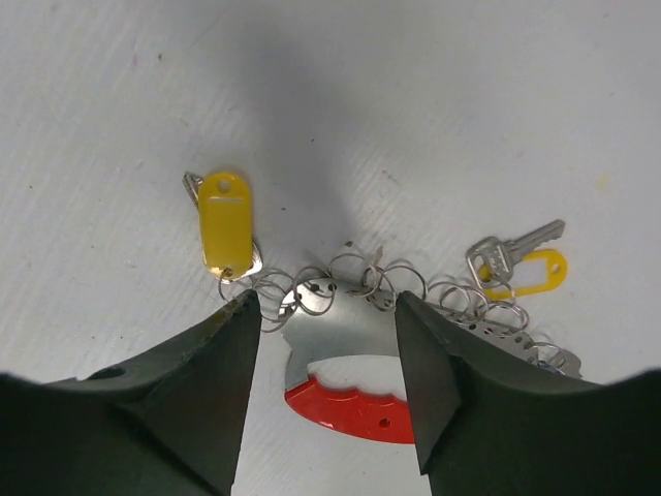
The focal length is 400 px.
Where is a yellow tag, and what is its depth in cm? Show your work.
Pixel: (223, 200)
Endpoints: (225, 173), (225, 278)
Size in pixels = 278 - 173 = 105 px
True size ≈ 4.8 cm
Distance = focal length * true size / size in pixels = 400 * 4.8 / 105 = 18.3 cm
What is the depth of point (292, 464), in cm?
23.5
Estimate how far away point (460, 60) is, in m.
0.170
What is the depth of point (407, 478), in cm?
25.2
